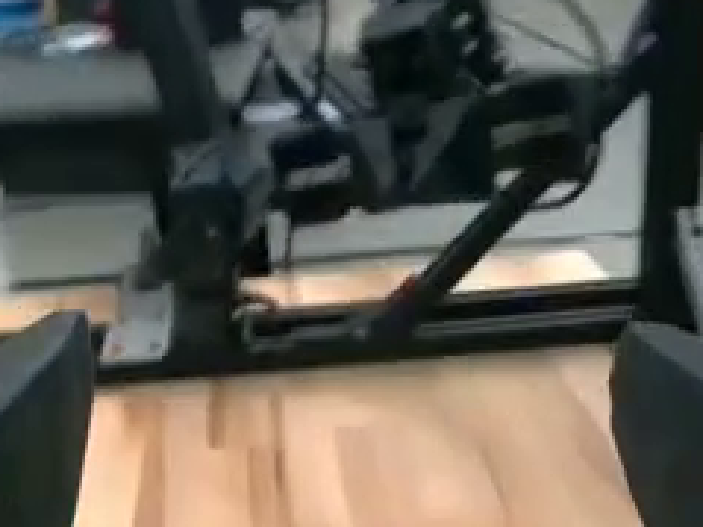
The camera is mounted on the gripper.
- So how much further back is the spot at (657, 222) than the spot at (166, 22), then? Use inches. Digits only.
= 5
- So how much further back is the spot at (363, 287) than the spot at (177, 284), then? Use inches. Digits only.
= 6
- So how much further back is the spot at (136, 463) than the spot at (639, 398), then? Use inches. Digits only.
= 21
